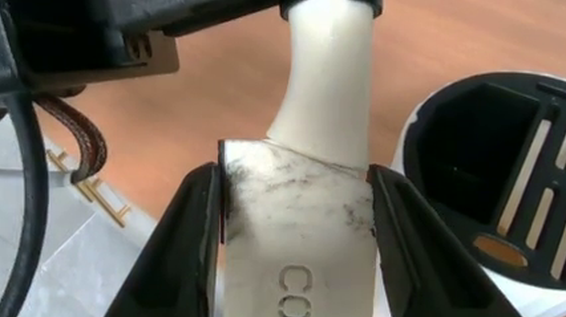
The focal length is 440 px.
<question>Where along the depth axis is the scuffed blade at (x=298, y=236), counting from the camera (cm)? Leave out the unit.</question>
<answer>12.0</answer>
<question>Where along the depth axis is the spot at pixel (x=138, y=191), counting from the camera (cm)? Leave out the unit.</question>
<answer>51.3</answer>
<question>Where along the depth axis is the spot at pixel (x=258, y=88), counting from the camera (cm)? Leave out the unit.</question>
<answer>60.0</answer>
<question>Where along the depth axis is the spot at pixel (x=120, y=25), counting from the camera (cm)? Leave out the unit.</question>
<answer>11.1</answer>
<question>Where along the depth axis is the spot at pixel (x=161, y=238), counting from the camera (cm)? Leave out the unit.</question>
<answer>9.5</answer>
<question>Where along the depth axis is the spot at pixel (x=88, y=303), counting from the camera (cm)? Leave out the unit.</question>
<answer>127.6</answer>
